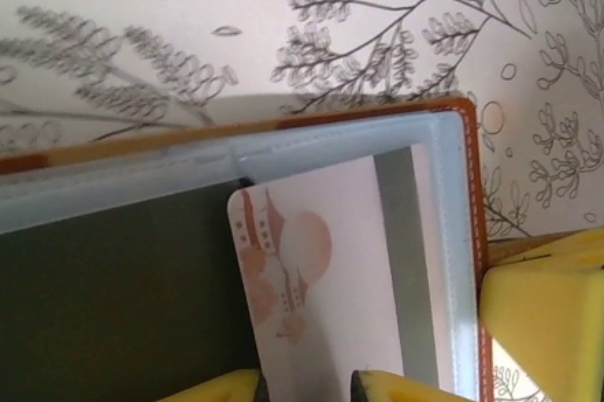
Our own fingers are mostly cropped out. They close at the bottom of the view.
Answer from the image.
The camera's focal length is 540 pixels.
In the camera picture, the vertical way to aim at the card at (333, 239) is up.
